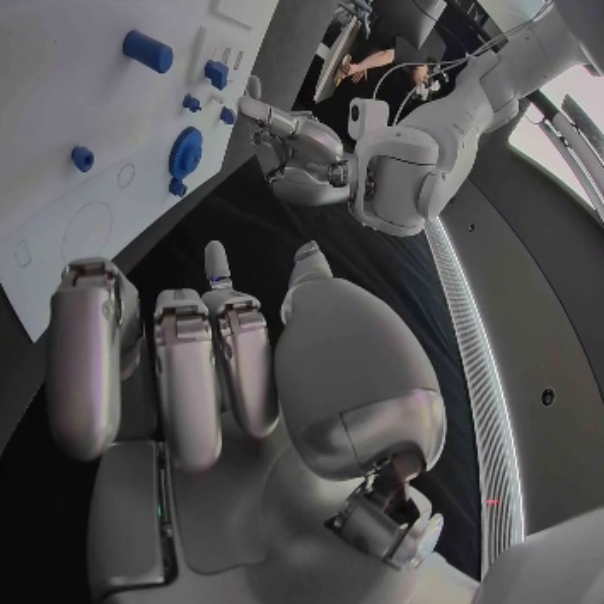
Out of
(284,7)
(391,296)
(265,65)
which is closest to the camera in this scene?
(284,7)

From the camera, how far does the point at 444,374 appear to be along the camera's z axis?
122.6 centimetres

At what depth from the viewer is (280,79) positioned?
1.434ft

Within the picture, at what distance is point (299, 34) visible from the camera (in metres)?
0.37

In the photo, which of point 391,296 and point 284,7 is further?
point 391,296

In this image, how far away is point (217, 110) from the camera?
268 millimetres

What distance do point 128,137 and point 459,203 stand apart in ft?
9.65

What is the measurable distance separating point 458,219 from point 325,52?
1953 millimetres

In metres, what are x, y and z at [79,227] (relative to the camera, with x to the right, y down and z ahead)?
(-0.194, -0.046, 0.138)

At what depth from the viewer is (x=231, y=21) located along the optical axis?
17.0 centimetres

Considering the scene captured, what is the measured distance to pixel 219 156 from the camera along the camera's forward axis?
0.36m

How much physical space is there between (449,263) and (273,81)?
217.0 centimetres

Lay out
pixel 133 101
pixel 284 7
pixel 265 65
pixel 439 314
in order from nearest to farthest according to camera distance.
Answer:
1. pixel 133 101
2. pixel 284 7
3. pixel 265 65
4. pixel 439 314

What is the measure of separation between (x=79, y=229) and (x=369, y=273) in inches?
50.95

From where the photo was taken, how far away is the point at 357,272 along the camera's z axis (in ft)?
4.04

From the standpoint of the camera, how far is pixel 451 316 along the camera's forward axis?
1621 mm

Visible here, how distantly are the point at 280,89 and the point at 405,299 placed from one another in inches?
47.94

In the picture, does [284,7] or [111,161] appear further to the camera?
[284,7]

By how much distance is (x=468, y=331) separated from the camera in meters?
1.50

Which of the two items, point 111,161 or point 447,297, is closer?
point 111,161

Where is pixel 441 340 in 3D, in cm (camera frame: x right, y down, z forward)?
(92.3, 22.2, 139.1)

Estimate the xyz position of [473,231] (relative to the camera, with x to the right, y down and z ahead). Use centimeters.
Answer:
(169.5, -50.0, 187.8)

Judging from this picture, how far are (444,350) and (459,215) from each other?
1.51 meters
